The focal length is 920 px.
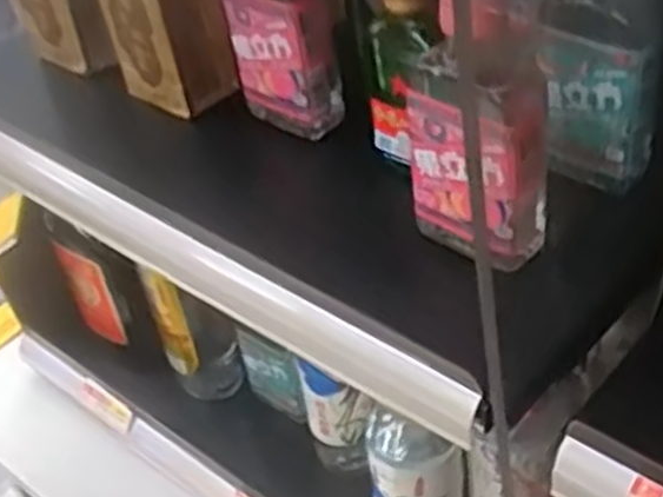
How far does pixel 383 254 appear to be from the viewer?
64.9cm

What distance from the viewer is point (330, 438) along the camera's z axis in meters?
0.733

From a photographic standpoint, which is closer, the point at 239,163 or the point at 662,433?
the point at 662,433

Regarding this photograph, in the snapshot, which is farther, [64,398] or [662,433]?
[64,398]

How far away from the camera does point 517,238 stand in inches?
19.00

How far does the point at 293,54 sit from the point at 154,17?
101mm

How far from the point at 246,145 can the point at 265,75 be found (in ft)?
0.217

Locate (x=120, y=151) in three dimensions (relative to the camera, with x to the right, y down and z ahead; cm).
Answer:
(-15.7, -7.1, 72.4)

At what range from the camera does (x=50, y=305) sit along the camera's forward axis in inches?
36.49

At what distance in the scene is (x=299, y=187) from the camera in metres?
0.660

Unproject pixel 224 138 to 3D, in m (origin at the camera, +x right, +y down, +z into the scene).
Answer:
(-0.074, -0.076, 0.667)

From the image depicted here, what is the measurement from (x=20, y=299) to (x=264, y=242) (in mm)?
387

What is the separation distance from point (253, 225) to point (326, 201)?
0.195ft

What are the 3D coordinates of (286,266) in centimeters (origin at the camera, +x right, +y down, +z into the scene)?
(-3.1, 1.4, 67.7)

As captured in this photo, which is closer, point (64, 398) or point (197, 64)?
point (197, 64)

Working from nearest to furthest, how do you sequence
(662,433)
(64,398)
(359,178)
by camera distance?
1. (662,433)
2. (359,178)
3. (64,398)

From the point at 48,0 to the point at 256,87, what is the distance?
184 millimetres

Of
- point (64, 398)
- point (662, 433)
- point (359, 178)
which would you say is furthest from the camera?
point (64, 398)

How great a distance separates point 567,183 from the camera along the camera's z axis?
1.832 feet

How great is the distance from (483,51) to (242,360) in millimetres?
453

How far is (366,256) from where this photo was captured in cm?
65.5

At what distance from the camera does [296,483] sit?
0.842 meters

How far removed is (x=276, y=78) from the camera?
1.996ft
